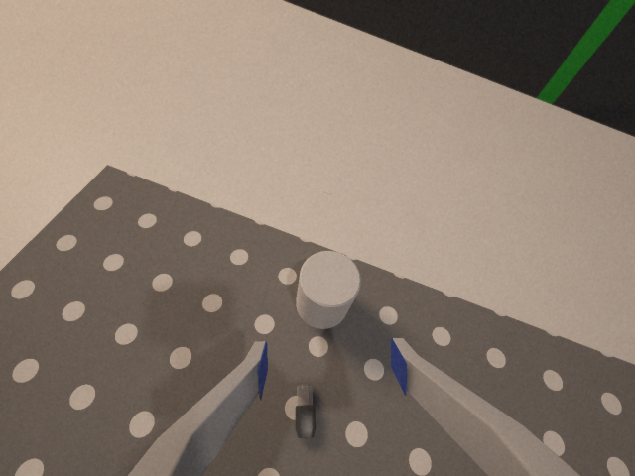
(1) When you look at this picture and think about how far things are from the camera, which would you say is nearer, the spot at pixel <619, 382> or the plug near <305, 413>?
Solution: the plug near <305, 413>
(2) What's the distance from my viewpoint to the cylinder near <326, 289>?
Solution: roughly 262 millimetres
(3) Who's farther from the camera here, the spot at pixel <182, 16> or the spot at pixel <342, 233>?
Solution: the spot at pixel <182, 16>
(4) Based on this photo, what's the distance between the cylinder near <326, 289> and the plug near <305, 413>?
Solution: roughly 96 millimetres
(5) What depth would a depth sensor at the camera report for the spot at pixel <155, 350>?
Solution: roughly 281 millimetres
(6) Need depth of the spot at pixel <163, 393> from the camera.
Solution: roughly 265 millimetres
(7) Is it the case that the spot at pixel <384, 4> lies farther from the camera than the spot at pixel <408, 278>? Answer yes or no.
Solution: yes
